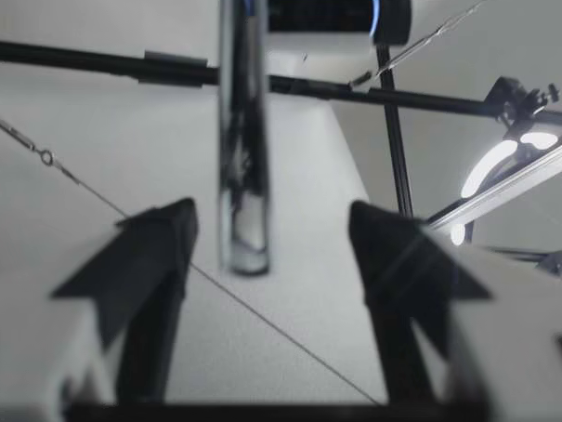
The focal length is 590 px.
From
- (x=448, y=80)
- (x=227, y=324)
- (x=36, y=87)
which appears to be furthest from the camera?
(x=448, y=80)

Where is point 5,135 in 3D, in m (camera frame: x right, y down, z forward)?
(-0.338, -0.093, 0.722)

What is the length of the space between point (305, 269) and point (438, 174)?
2.159ft

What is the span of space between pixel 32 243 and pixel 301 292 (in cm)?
31.8

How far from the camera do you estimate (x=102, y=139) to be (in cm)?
76.6

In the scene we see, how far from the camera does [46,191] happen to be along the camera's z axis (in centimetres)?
68.7

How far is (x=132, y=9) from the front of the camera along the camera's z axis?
0.90 meters

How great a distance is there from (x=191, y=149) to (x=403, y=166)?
677 mm

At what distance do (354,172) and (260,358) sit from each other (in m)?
0.37

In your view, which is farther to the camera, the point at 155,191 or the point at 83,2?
the point at 83,2

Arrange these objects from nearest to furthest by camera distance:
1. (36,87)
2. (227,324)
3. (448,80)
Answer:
(227,324) < (36,87) < (448,80)

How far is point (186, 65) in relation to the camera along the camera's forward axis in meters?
0.85

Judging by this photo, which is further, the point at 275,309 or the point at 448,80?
the point at 448,80

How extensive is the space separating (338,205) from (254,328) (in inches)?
10.41

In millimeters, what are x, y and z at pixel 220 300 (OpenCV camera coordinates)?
(-68, 101, 668)

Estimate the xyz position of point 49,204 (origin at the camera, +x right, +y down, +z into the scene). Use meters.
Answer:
(-0.266, -0.008, 0.678)

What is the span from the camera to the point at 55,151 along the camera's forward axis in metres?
0.73

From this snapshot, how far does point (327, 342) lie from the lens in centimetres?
70.4

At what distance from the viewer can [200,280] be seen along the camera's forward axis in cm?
67.3

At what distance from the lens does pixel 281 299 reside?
71.6 centimetres

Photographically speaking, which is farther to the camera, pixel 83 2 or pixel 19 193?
pixel 83 2

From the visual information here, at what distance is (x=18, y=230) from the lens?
0.65 m

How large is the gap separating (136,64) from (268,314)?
409 millimetres
